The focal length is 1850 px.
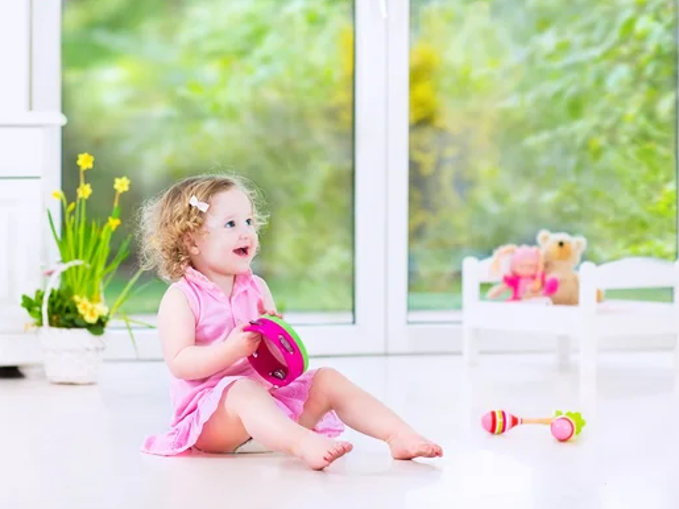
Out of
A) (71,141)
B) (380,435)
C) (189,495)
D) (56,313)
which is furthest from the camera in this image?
(71,141)

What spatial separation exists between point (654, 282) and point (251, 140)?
55.7 inches

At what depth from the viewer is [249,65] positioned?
234 inches

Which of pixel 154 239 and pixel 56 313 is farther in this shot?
pixel 56 313

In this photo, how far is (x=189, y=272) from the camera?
10.8 feet

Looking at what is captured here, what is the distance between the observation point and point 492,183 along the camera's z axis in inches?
243

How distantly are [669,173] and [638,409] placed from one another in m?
2.47

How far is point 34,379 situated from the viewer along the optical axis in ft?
16.4

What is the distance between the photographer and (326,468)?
2865 millimetres

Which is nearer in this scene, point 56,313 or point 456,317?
point 56,313

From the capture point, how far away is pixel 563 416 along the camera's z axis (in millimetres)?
3342

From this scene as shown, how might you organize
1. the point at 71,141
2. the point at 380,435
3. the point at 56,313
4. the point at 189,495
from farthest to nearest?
the point at 71,141 → the point at 56,313 → the point at 380,435 → the point at 189,495

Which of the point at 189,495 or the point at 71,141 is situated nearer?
the point at 189,495

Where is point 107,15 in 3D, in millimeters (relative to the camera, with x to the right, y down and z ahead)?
(-725, -748, 5792)

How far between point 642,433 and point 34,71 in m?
2.76

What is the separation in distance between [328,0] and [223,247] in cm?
286

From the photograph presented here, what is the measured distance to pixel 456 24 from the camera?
20.0ft

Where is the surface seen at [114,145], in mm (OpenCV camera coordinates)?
(-709, -342, 5824)

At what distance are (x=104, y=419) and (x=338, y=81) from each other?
246 cm

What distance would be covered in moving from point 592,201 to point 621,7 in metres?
0.66

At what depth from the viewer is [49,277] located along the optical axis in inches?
198

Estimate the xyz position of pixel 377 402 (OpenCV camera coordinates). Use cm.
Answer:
(6, 25, 310)

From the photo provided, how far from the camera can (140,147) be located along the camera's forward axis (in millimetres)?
5843
